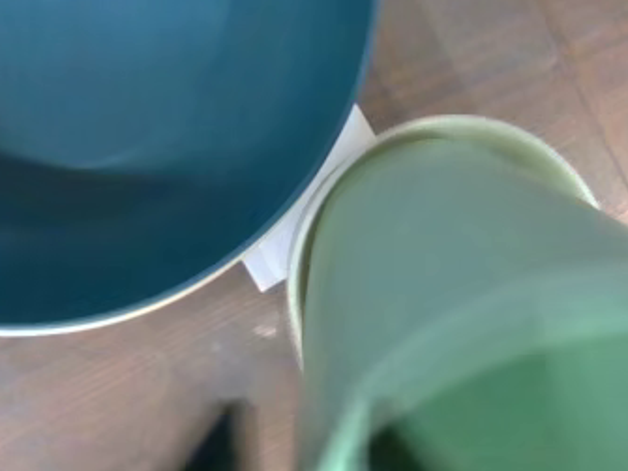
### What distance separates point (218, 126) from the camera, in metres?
0.211 m

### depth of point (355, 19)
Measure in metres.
0.180 m

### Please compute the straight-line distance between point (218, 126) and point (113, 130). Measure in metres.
0.037 m

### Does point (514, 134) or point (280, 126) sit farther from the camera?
point (514, 134)

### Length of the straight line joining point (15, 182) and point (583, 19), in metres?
0.236 m

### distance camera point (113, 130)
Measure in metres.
0.212 m

